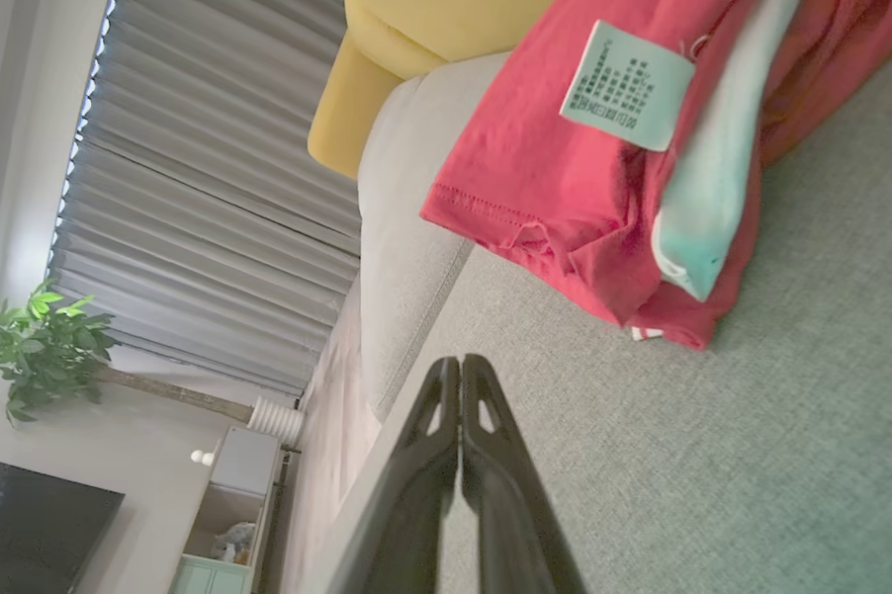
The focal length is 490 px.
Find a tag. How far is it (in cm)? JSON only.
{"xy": [624, 99], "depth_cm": 13.7}
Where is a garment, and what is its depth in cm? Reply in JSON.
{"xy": [545, 191], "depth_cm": 19.0}
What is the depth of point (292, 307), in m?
3.917
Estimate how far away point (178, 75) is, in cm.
312.3
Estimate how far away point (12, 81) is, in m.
2.805
